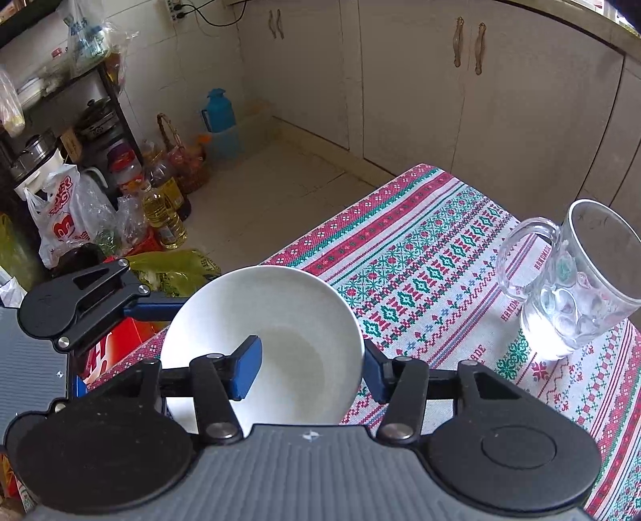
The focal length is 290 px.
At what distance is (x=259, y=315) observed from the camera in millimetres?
166

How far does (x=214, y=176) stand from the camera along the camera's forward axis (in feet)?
4.38

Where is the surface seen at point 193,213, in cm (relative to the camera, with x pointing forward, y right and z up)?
(119.3, -50.2, 26.4)

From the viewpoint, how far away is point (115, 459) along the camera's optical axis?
41mm

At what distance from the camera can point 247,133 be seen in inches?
52.62

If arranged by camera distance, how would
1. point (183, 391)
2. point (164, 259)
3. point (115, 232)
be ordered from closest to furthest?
point (183, 391) < point (164, 259) < point (115, 232)

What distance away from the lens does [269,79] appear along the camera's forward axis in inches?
48.45

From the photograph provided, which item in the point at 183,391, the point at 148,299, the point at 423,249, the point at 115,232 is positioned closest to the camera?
the point at 183,391

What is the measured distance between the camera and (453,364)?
0.592 ft

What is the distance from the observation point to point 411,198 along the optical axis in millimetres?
280

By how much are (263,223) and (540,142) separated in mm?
953

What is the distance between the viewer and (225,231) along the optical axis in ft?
3.63

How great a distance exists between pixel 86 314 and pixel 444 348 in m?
0.23

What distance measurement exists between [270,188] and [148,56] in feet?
3.03

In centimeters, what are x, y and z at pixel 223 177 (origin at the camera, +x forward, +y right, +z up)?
(132.5, -41.2, 46.4)

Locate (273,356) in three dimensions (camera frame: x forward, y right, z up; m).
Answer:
(0.160, -0.020, -0.045)

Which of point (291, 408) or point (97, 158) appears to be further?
point (97, 158)

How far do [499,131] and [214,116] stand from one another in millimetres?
1193

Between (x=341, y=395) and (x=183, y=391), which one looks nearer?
(x=183, y=391)

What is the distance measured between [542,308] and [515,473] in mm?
167

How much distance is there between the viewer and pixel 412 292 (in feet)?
0.72

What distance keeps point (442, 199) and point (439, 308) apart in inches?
5.02

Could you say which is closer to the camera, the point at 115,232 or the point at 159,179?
the point at 115,232
